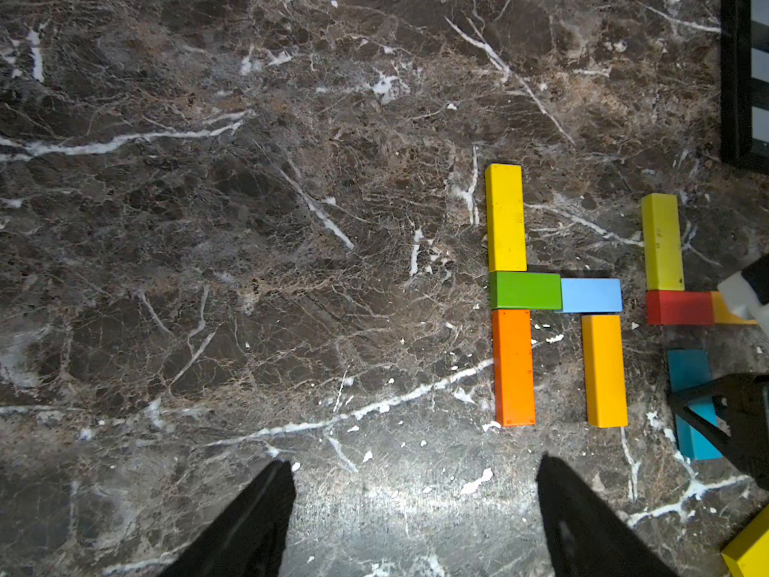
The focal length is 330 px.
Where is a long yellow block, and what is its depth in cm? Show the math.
Position in the image: (658, 205)
Edge pixels: (658, 193), (666, 290)
Span in pixels = √((666 − 658)² + (290 − 193)²) = 97 px
Actual span ≈ 8.9 cm
Depth = focal length × actual span ÷ span in pixels = 330 × 8.9 ÷ 97 = 30.3 cm
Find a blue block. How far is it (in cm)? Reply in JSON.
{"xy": [590, 295], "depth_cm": 29.4}
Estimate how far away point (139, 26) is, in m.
0.27
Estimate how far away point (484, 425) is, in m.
0.28
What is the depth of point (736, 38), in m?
0.36
